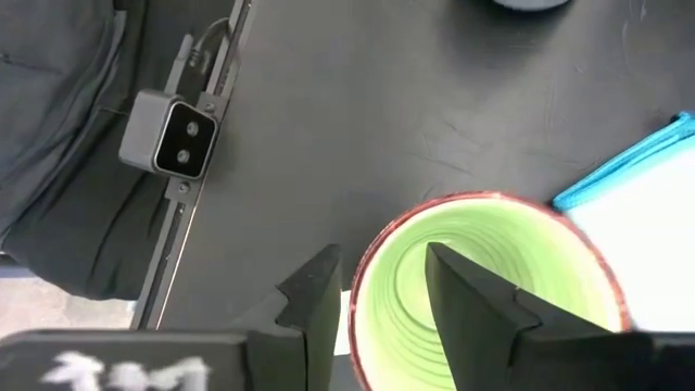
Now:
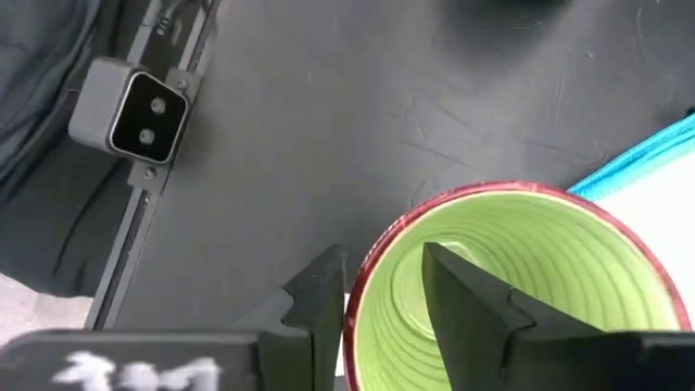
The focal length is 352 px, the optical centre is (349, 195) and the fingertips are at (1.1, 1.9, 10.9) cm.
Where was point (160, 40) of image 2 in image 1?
[192, 71]
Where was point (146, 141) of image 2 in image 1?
[182, 160]
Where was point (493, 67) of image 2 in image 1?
[491, 83]
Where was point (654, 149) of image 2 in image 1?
[638, 156]
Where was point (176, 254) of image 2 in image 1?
[209, 259]
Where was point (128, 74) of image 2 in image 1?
[168, 104]
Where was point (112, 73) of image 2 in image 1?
[155, 104]
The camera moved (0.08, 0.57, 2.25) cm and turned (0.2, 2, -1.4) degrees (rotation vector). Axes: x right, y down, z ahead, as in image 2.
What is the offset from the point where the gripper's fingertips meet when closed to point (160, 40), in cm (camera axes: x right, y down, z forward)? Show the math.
Match in image 1: (192, 71)
Lens distortion: small
Without the rotation = (192, 71) rotated by (-0.2, -2, 1.4) degrees = (180, 66)
Disparity in y = 66 - 40 = 26 px
Pixels from centre = 66 - 195 = -129 px
Depth = (focal length * move down - pixels from centre * move ahead) / disparity = (352 * 0.57 - (-129) * 2.25) / 26 = (200.64 - (-290.25)) / 26 = 490.89 / 26 = 18.9 cm
Right of the camera ~ -10.3 cm
Down from the camera ~ -8.4 cm
Offset = (right, down, depth) - fingertips = (-10.3, -8.4, 18.9) - (1.1, 1.9, 10.9) = (-11.4, -10.3, 8.0) cm
Would closing now pinch that exact spot? no
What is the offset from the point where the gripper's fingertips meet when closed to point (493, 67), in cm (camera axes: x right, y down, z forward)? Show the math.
Match in image 1: (491, 83)
Lens distortion: small
Without the rotation = (491, 83) rotated by (-0.2, -2, 1.4) degrees = (479, 89)
Disparity in y = 89 - 67 = 22 px
Pixels from centre = 89 - 195 = -106 px
Depth = (focal length * move down - pixels from centre * move ahead) / disparity = (352 * 0.57 - (-106) * 2.25) / 22 = (200.64 - (-238.5)) / 22 = 439.14 / 22 = 20.0 cm
Right of the camera = (x - centre x) * depth / focal length = (493 - 349) * 20.0 / 352 = 8.2 cm
Down from the camera = (y - centre y) * depth / focal length = (67 - 195) * 20.0 / 352 = -7.3 cm
Offset = (right, down, depth) - fingertips = (8.2, -7.3, 20.0) - (1.1, 1.9, 10.9) = (7.1, -9.2, 9.1) cm
Would closing now pinch that exact spot? no
